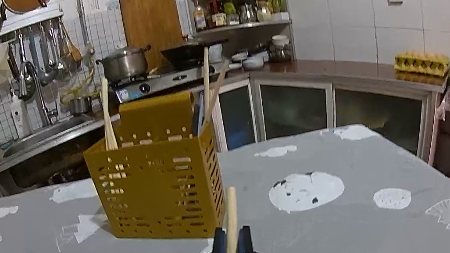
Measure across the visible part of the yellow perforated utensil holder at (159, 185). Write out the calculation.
Actual size ≈ 18.6 cm
Opposite edges: (141, 100), (164, 238)
Size in pixels = √((164 − 141)² + (238 − 100)²) = 140 px
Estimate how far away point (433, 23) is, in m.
1.077
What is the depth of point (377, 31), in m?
1.384
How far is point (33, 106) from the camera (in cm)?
126.3
